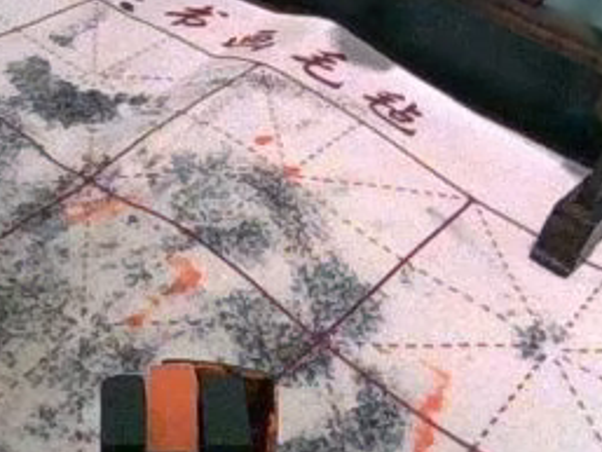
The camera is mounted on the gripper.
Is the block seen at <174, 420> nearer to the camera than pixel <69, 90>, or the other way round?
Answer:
block seen at <174, 420>
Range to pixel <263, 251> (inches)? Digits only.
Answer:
12.0
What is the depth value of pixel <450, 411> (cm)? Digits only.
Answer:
27.7
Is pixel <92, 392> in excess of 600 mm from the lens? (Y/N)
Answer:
N
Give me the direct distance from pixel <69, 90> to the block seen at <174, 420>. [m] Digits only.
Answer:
0.236
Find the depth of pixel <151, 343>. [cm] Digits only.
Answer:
26.9
